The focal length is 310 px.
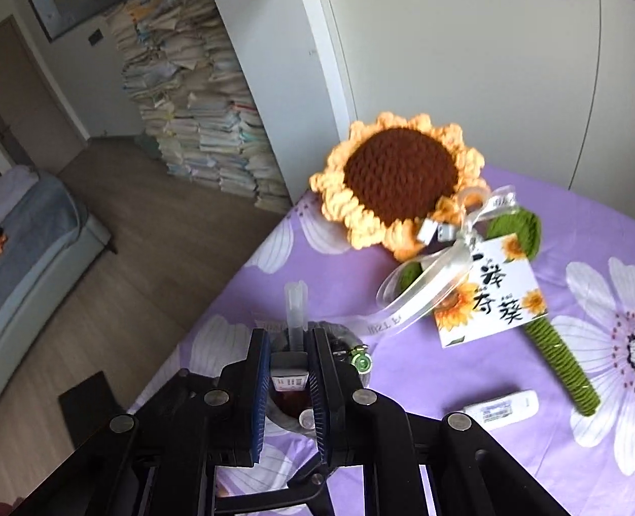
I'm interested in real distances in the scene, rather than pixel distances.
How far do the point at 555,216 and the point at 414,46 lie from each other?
397mm

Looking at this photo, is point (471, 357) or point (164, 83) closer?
point (471, 357)

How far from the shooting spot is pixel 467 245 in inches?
10.23

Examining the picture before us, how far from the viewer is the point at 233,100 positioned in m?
0.887

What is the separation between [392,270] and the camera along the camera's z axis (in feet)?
1.057

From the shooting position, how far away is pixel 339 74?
1.982 feet

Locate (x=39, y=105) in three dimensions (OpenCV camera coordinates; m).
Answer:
(-2.987, -1.703, 2.086)

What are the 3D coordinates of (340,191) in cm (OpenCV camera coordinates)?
(2.5, -7.3, 33.8)

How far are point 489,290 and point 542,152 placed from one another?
1.463ft

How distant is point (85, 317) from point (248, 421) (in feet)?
4.620

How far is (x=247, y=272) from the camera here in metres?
0.361

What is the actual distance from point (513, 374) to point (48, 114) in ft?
13.379

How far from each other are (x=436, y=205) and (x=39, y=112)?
393.0cm

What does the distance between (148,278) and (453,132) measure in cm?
118.3

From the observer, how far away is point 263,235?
3.746 ft

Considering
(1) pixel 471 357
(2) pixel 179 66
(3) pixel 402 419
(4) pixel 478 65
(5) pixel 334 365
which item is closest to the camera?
(3) pixel 402 419

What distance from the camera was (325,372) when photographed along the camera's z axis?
93 mm

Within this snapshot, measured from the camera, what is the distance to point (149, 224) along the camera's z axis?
1352 millimetres

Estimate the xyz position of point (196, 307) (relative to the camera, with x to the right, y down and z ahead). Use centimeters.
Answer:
(-41.0, 16.9, 99.7)

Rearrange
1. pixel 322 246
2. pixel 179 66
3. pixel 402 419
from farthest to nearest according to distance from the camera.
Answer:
pixel 179 66 → pixel 322 246 → pixel 402 419

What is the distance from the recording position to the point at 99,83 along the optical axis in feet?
5.794

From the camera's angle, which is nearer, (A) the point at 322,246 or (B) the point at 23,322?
(A) the point at 322,246
